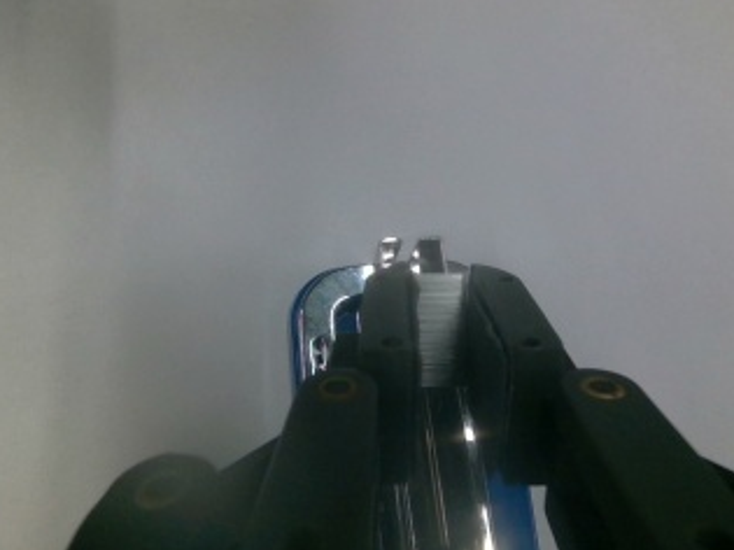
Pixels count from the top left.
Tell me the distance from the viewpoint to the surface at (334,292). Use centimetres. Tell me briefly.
Somewhere near 13.5 centimetres.
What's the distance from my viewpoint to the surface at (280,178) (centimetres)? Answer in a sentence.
It's 16.5 centimetres away.
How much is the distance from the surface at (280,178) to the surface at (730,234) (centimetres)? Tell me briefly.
About 15.4 centimetres, straight-line.
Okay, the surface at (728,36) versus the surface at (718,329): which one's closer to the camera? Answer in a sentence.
The nearer one is the surface at (718,329).
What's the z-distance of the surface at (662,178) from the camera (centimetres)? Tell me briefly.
Looks like 17.4 centimetres.
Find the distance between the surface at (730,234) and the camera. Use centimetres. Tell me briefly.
Roughly 16.7 centimetres.
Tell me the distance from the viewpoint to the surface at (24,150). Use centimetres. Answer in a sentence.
It's 16.3 centimetres away.
